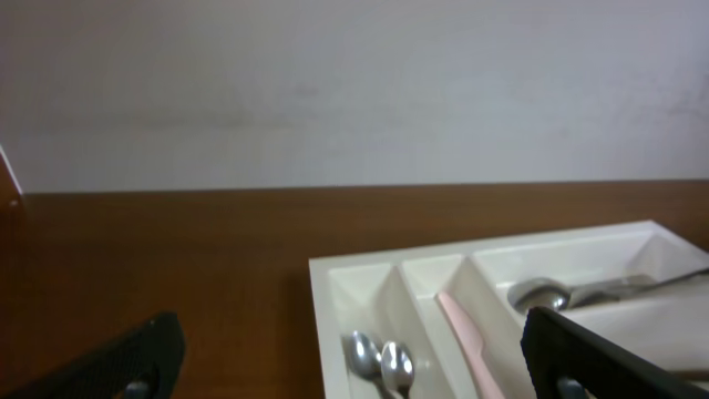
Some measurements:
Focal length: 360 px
The axial distance from the jaws to the metal spoon located at column 397, row 365 is 0.14 m.
The in-plane displacement between the gripper axis and the metal spoon located at column 397, row 365 amounts to 0.04 m to the right and 0.19 m down.
